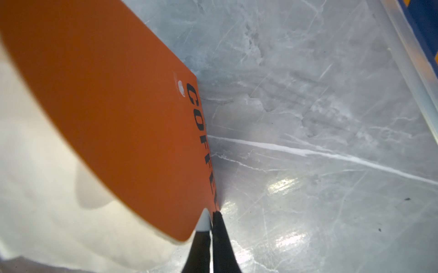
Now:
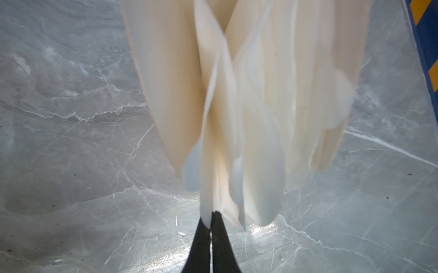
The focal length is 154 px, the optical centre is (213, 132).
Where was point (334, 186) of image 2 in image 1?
[306, 217]
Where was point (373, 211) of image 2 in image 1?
[361, 247]
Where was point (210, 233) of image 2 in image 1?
on the gripper
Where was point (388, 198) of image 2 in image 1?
[380, 230]
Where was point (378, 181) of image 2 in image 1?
[363, 210]
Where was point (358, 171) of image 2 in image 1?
[335, 198]
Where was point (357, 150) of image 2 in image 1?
[330, 172]
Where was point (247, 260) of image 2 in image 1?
out of view
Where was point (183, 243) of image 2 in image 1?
out of view
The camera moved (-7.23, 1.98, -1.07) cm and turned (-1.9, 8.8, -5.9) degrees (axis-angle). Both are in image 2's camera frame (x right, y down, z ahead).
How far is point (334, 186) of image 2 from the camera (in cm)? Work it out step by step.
Same point in image 1: (306, 217)
Lens distortion: small, but non-square pixels can throw off triangulation
Estimated depth ≈ 15.9 cm
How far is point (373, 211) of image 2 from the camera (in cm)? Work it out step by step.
Same point in image 1: (361, 247)
Lens distortion: small, but non-square pixels can throw off triangulation
Estimated depth ≈ 15.9 cm
